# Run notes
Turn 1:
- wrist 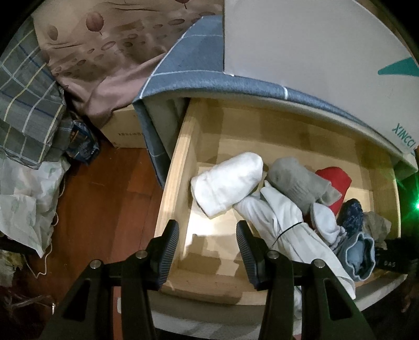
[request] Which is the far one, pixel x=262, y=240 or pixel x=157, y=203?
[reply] Pixel x=157, y=203.
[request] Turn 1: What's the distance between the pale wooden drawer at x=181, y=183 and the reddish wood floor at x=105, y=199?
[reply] 0.570 m.
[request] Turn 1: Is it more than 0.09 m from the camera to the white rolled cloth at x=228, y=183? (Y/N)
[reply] Y.
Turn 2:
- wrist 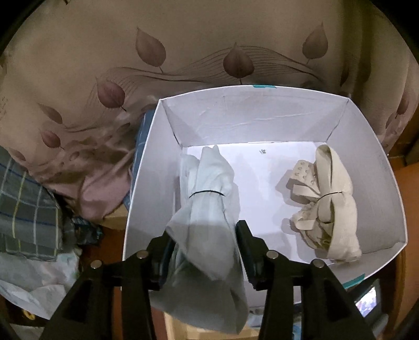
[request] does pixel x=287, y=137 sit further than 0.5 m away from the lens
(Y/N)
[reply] N.
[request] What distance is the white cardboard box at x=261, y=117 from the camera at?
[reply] 0.221 m.
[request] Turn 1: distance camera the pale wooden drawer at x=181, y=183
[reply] 0.166 m.
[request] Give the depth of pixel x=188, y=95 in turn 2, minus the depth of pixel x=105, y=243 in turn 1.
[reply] -0.312 m.
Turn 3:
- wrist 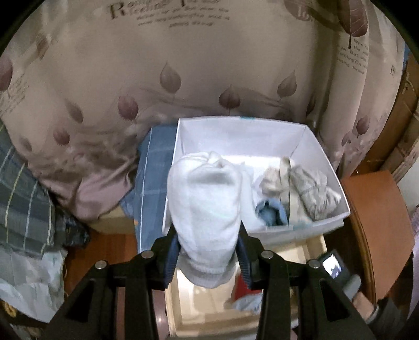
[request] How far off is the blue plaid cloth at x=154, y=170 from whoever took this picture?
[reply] 0.372 m.
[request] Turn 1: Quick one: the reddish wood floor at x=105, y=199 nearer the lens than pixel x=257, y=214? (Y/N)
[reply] N.
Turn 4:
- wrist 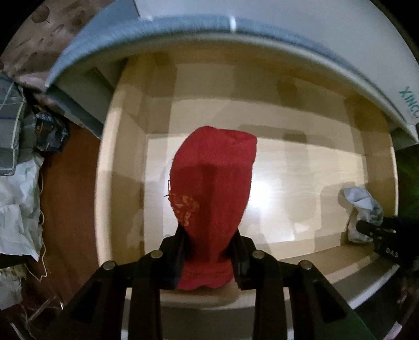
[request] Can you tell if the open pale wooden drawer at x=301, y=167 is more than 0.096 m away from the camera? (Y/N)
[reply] Y.
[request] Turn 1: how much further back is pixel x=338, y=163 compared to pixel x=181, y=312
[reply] 0.146 m.
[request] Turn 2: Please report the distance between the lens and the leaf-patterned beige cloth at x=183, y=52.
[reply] 0.212 m.
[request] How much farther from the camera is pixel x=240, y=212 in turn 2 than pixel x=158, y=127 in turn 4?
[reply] 0.034 m.
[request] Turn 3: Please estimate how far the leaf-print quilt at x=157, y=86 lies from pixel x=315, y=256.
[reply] 0.626 m.
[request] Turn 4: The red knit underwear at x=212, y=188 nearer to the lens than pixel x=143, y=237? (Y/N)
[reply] Y.
